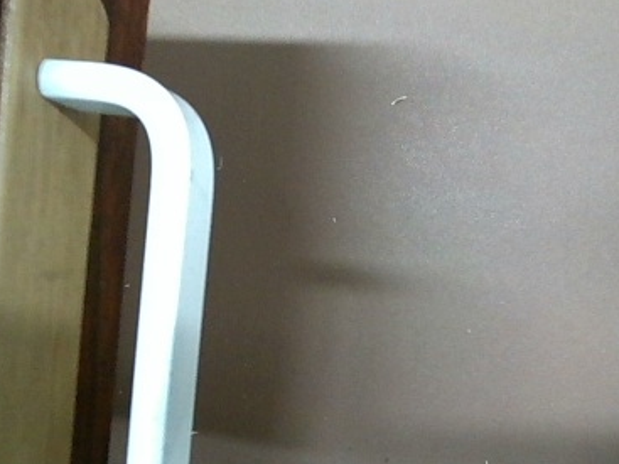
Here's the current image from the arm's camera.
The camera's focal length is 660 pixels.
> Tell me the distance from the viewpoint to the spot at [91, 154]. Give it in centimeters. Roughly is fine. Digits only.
15
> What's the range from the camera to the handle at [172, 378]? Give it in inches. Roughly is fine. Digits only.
5
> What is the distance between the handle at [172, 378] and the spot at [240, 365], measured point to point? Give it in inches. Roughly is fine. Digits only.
6
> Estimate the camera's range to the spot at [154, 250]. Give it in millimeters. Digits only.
123
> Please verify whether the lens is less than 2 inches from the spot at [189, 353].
No.
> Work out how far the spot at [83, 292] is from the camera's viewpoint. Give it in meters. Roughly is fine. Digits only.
0.15
